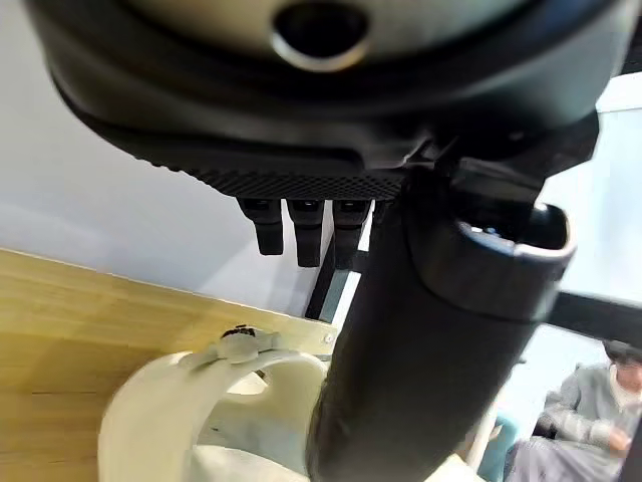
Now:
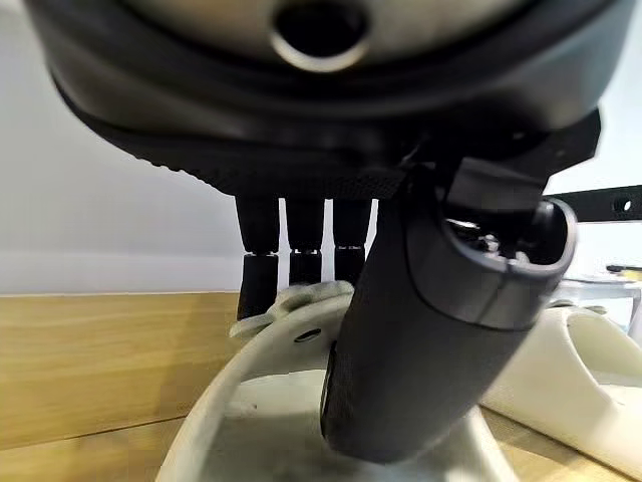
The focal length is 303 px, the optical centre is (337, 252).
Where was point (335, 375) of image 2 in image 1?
on the gripper
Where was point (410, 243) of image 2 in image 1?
on the gripper
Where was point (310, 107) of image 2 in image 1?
on the gripper
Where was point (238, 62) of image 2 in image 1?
on the gripper
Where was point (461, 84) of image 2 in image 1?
on the gripper
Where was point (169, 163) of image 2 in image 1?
on the gripper
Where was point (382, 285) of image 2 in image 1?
on the gripper
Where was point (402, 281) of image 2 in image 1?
on the gripper
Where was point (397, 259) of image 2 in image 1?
on the gripper
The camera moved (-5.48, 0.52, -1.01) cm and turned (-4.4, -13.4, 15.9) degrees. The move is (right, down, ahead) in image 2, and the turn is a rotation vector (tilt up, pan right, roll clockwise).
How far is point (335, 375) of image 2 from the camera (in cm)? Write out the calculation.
Same point in image 1: it moves with the camera, so can't triangulate
Estimated depth: about 8.7 cm
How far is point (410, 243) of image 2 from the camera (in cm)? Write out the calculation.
Same point in image 1: it moves with the camera, so can't triangulate
Estimated depth: about 5.8 cm
